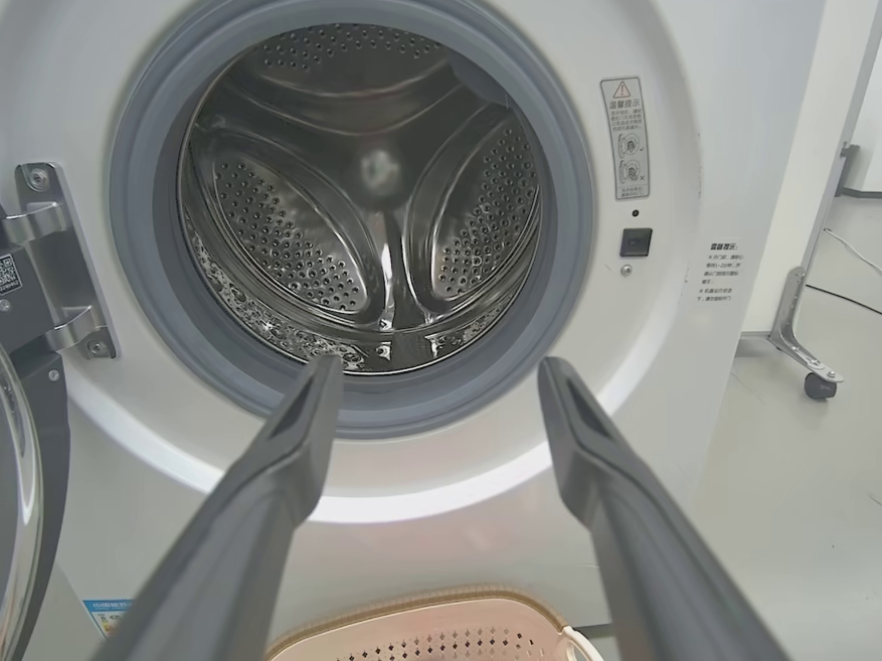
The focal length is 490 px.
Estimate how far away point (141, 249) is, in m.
0.32
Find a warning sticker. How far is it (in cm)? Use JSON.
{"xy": [621, 91], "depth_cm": 28.1}
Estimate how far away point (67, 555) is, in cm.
40.1
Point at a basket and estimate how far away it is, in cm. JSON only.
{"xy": [423, 617], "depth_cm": 41.8}
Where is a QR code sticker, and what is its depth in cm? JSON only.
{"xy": [3, 270], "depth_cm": 26.4}
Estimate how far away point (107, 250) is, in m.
0.32
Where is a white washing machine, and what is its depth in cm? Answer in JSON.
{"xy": [522, 70], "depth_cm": 29.0}
